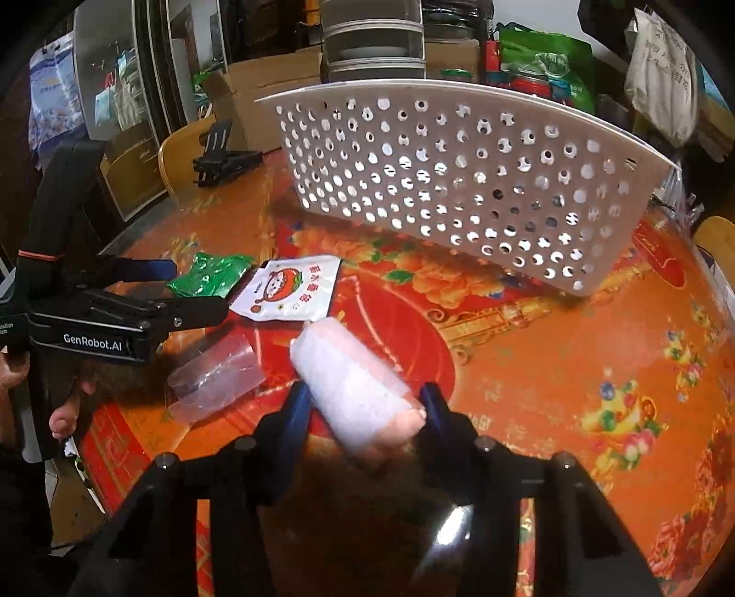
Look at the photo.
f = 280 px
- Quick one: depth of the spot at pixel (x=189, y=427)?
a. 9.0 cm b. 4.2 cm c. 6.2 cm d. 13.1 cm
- d.
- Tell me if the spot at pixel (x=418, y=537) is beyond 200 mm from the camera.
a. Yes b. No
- b.
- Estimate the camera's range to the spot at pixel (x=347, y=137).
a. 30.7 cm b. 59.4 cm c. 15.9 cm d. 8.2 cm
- c.
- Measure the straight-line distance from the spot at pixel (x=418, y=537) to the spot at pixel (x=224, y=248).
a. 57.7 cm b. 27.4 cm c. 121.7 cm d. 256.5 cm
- b.
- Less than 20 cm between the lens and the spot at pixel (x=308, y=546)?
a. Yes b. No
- a.
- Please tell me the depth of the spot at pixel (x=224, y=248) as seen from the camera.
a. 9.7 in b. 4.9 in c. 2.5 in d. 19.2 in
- a.
